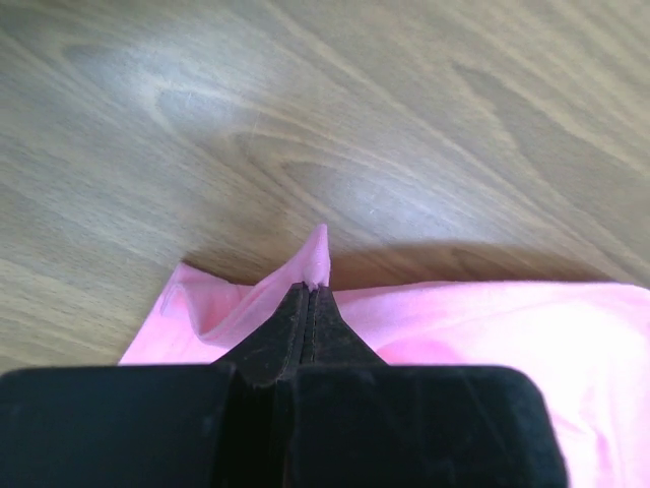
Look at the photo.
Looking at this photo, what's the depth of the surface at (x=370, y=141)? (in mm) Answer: 179mm
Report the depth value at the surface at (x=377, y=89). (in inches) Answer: 6.8in
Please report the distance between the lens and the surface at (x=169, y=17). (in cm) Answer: 15.2cm
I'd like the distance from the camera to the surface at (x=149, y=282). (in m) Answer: 0.177m
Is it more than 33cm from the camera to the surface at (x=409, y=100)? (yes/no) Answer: no
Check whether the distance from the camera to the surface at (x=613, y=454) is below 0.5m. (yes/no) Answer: yes
